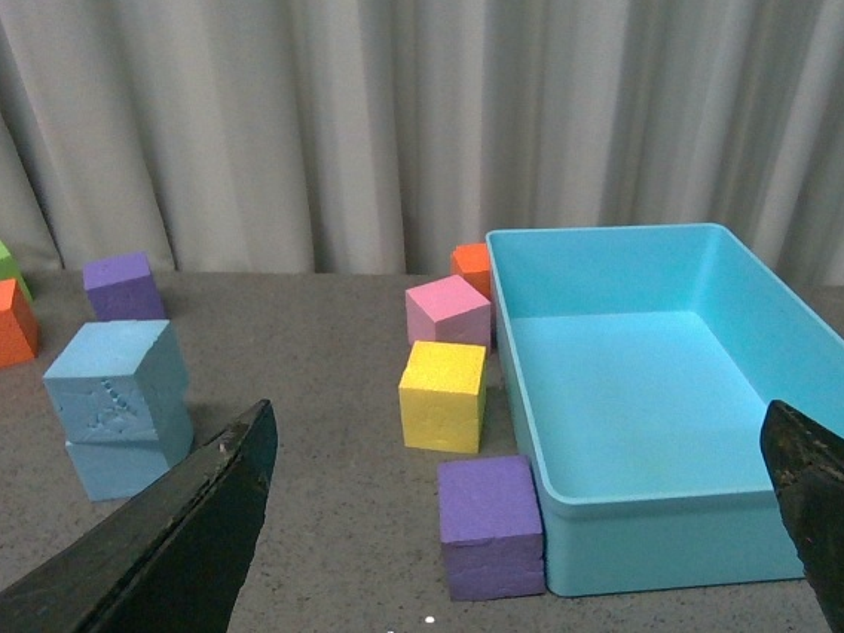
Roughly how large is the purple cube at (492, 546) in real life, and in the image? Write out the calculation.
True size ~ 8.1 cm
Edges: (484, 460), (498, 597)
Size in the image = sqrt((498 - 484)**2 + (597 - 460)**2) = 138 px
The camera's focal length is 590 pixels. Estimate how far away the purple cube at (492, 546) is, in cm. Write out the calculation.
Depth = focal length * true size / size in the image = 590 * 8.1 / 138 = 34.6 cm
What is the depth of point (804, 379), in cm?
45.6
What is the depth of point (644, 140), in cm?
68.6
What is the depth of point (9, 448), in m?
0.475
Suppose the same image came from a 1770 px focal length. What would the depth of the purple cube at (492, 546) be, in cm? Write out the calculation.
Depth = focal length * true size / size in the image = 1770 * 8.1 / 138 = 103.9 cm
